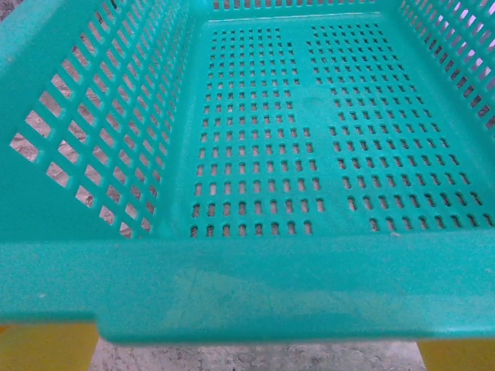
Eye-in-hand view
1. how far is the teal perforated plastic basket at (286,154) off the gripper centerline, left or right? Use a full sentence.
The lateral offset of the teal perforated plastic basket at (286,154) from the gripper fingertips is 0.021 m right.
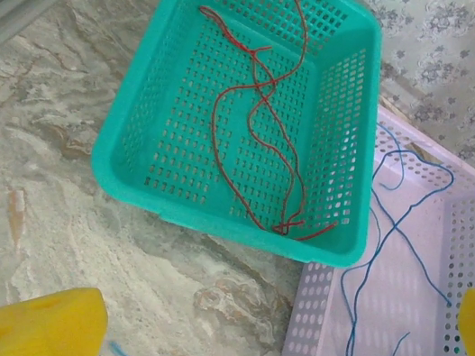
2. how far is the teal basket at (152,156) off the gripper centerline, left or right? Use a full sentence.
The lateral offset of the teal basket at (152,156) from the gripper fingertips is 0.139 m left.
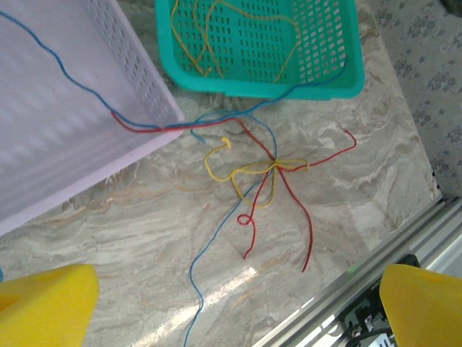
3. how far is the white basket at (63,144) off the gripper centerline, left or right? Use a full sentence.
The lateral offset of the white basket at (63,144) from the gripper fingertips is 0.194 m left.
